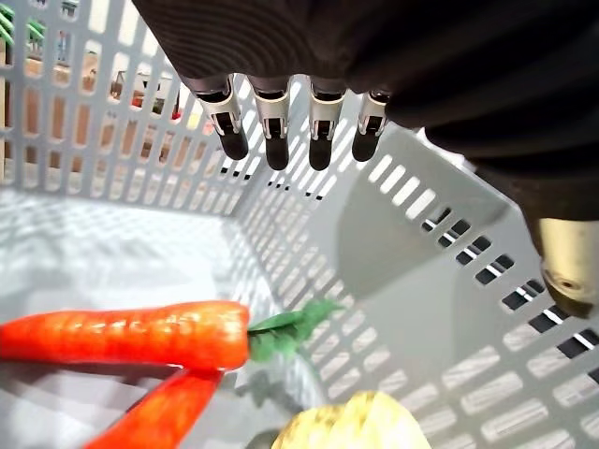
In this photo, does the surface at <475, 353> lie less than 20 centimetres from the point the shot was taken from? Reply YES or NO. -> YES
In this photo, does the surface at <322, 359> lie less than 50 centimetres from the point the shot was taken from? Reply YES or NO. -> YES
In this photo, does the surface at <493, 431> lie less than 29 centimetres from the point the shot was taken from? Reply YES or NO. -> YES
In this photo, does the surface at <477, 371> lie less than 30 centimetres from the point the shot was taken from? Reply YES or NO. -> YES
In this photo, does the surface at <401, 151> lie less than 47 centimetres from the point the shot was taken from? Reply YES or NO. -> YES
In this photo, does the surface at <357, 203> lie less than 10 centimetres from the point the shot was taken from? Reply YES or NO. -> NO
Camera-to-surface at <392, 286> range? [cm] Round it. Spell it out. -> twenty centimetres
